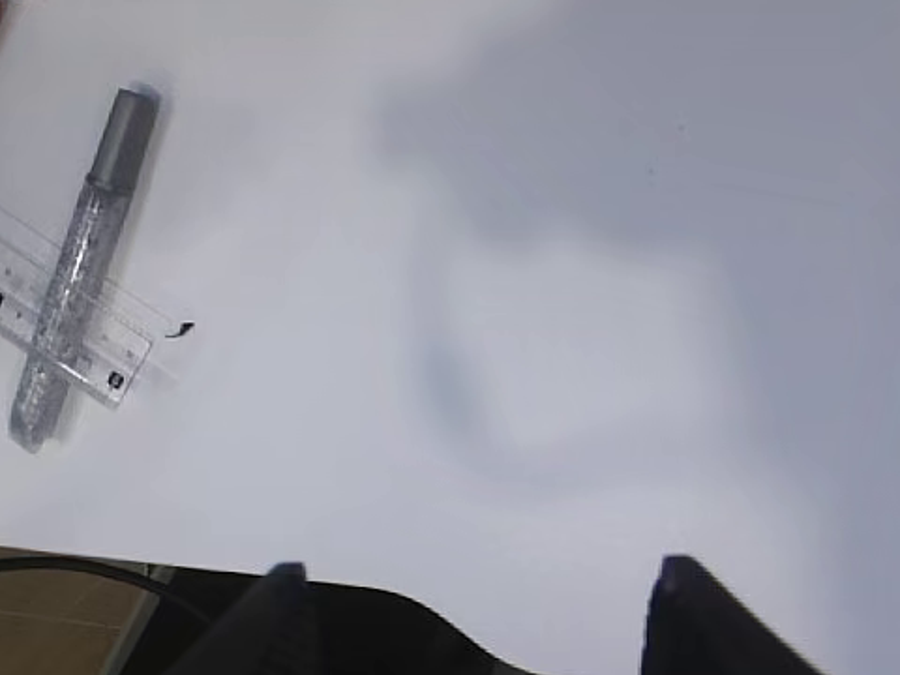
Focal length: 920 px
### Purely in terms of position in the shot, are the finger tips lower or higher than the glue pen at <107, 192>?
lower

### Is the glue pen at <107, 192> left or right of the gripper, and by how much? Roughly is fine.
left 12 centimetres

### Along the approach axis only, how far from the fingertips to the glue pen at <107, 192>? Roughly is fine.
21 centimetres

